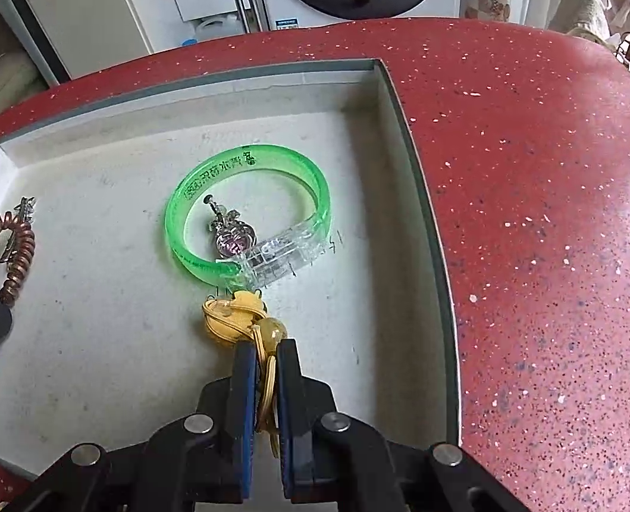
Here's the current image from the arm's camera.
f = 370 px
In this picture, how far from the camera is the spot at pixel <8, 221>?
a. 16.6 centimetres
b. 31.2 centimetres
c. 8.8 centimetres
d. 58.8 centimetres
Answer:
a. 16.6 centimetres
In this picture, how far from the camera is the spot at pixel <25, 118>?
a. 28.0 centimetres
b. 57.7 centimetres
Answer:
a. 28.0 centimetres
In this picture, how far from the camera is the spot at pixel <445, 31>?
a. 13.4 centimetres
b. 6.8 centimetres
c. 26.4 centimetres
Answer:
c. 26.4 centimetres
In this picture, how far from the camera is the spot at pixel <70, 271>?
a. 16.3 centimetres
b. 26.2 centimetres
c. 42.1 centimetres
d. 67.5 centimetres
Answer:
a. 16.3 centimetres
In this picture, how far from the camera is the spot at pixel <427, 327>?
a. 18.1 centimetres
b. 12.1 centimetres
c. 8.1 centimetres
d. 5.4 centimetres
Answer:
b. 12.1 centimetres
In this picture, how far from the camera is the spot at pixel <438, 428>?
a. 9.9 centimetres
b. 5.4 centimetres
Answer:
a. 9.9 centimetres
